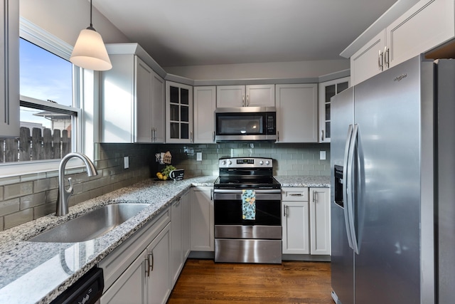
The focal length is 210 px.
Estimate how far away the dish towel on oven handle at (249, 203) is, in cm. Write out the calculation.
Edge pixels: (248, 189), (248, 220)
Actual size ≈ 33.5 cm
Size in pixels = 220 - 189 = 31 px
Depth = focal length * actual size / size in pixels = 210 * 33.5 / 31 = 226.9 cm
